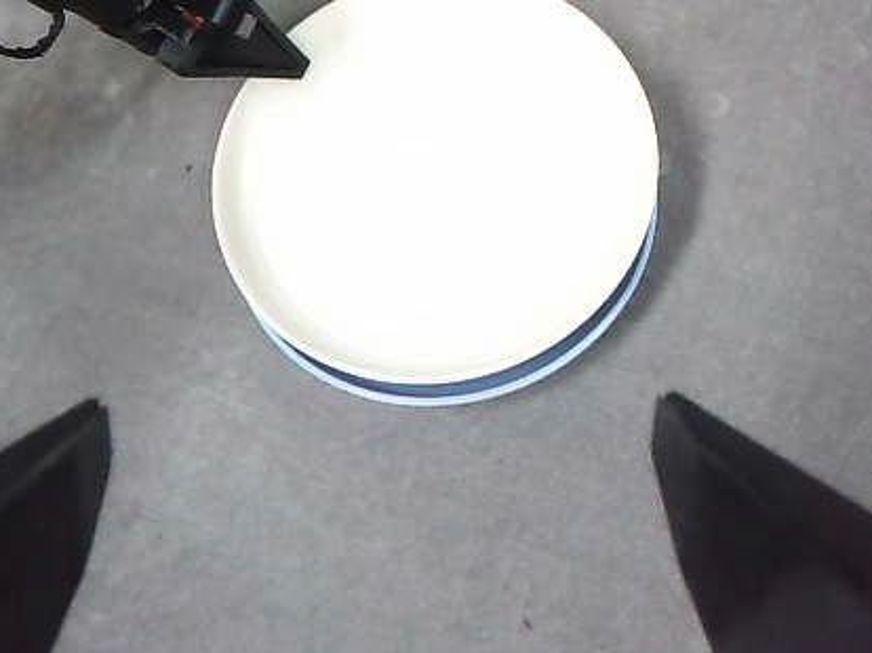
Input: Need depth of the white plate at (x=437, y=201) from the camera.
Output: 444mm
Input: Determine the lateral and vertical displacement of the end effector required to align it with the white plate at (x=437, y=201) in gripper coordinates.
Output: 26mm to the right, 89mm down
